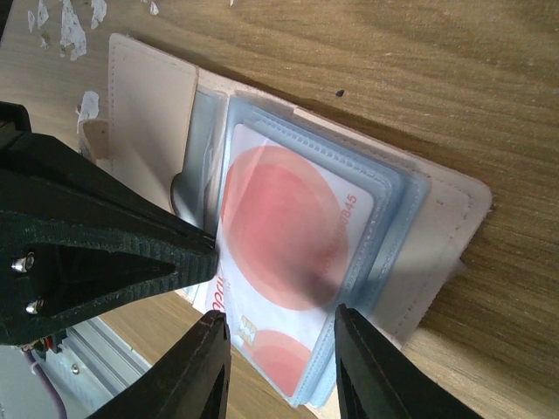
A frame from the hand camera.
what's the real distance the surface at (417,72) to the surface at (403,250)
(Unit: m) 0.046 meters
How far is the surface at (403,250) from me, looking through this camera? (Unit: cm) 9.4 centimeters
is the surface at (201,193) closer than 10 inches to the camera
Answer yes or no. Yes
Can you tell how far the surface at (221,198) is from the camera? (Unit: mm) 131 millimeters
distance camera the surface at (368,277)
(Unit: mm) 100 millimeters
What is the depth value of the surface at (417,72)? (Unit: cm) 8.4 centimeters
